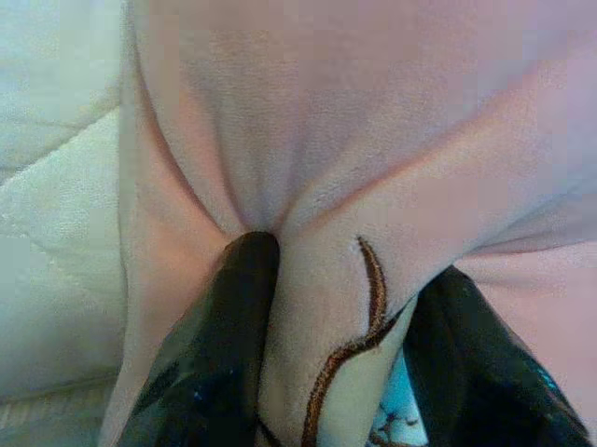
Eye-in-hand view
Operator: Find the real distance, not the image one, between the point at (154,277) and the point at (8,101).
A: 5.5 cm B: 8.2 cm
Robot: A: 5.5 cm
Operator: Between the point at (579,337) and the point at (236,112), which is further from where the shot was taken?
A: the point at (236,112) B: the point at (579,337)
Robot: B: the point at (579,337)
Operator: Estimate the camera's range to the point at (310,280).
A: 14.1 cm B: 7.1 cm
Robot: B: 7.1 cm
